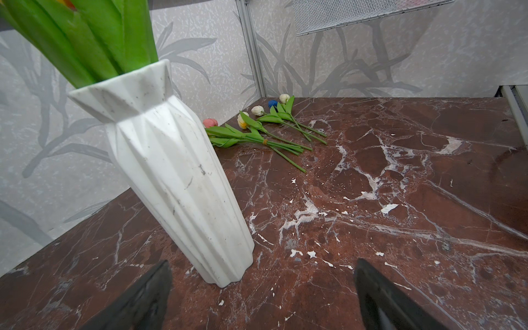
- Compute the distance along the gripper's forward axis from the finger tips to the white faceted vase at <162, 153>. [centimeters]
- 7 centimeters
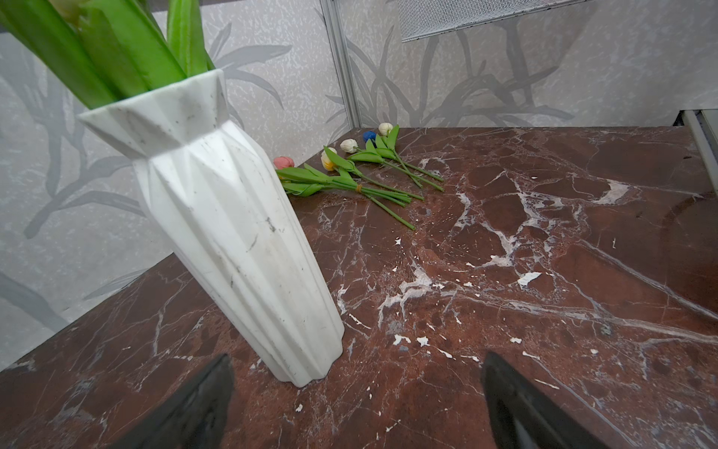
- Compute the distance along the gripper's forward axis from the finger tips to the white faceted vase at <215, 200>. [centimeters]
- 7 centimeters
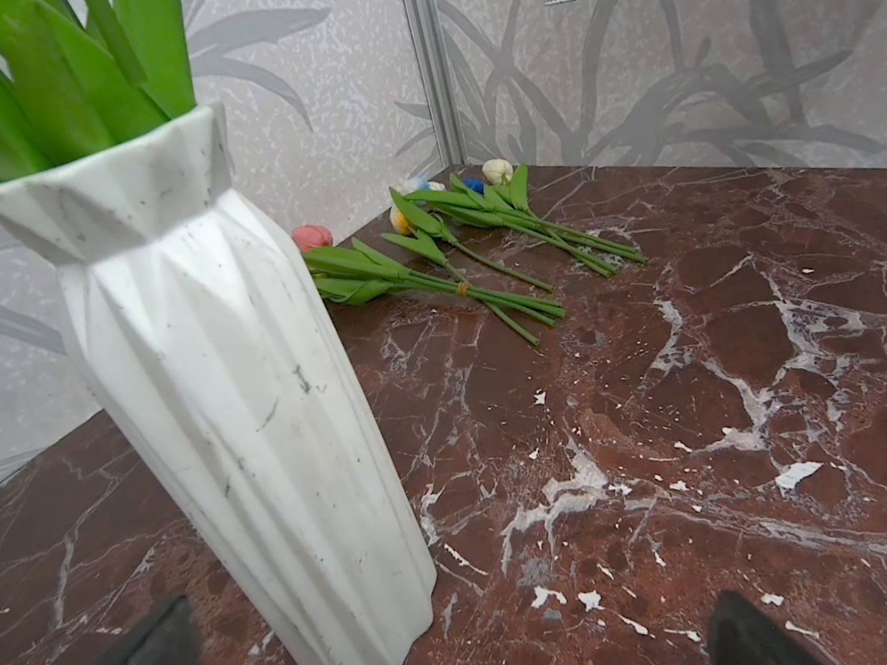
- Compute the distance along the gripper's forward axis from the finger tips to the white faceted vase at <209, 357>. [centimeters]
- 8 centimeters
